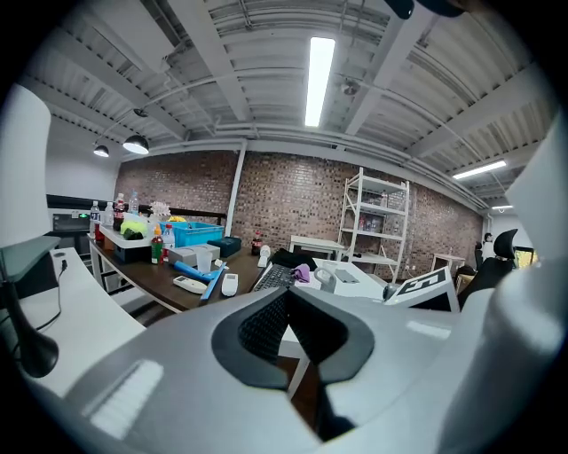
Judging by depth only, is the point at 169,259 nearer to the viewer than the point at 369,145? (yes/no)
yes

Quick one: depth of the point at 277,166? I need it in m.
2.54m

Work out how far the point at 280,155 is from the camera's viewpoint. I need it in m.
2.54m

what is distance between the point at 304,191 and the point at 392,160
I need it in m.
1.94m

How far from the camera would you say the point at 304,191 is? I need it in m.
2.53m

What's the camera's distance to the point at 304,191? I need it in m.
2.53m

